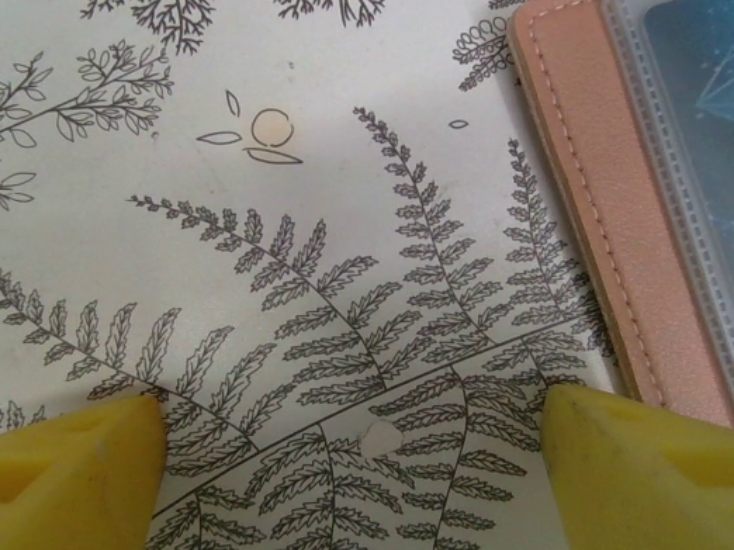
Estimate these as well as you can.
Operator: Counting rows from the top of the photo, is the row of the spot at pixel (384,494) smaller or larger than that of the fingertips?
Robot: larger
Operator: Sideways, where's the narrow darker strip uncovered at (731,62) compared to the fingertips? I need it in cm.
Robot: 6.2 cm to the right
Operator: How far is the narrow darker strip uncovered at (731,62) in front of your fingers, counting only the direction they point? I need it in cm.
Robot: about 2.2 cm
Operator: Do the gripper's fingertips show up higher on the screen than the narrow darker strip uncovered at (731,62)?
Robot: no
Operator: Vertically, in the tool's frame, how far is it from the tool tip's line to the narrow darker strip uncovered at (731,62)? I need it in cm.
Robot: 5.6 cm up
